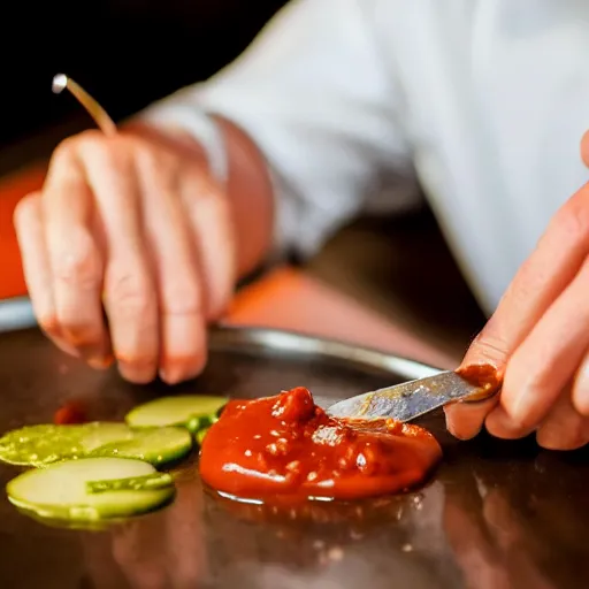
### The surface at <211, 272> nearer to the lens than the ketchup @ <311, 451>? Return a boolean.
false

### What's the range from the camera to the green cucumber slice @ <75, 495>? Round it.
47 centimetres

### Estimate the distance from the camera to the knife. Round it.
50 centimetres

